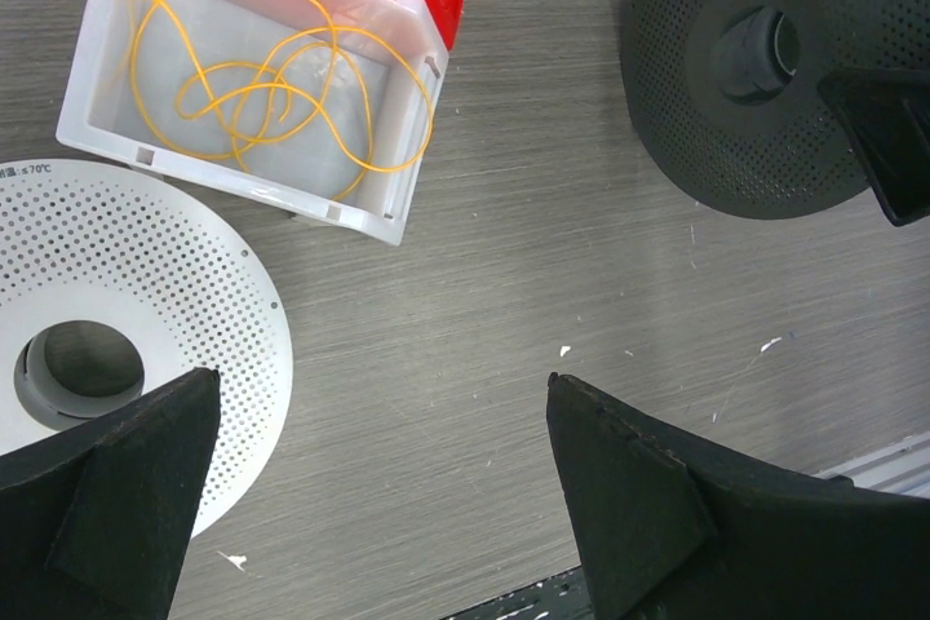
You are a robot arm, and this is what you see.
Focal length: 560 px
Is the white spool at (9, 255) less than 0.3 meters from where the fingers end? yes
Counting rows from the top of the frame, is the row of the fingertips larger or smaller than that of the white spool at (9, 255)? The row number is larger for the fingertips.
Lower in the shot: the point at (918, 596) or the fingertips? In the shot, the point at (918, 596) appears lower than the fingertips.
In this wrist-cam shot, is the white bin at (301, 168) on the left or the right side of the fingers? Easy: left.
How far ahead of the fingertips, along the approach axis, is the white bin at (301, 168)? Roughly 0.207 meters ahead of the tips.
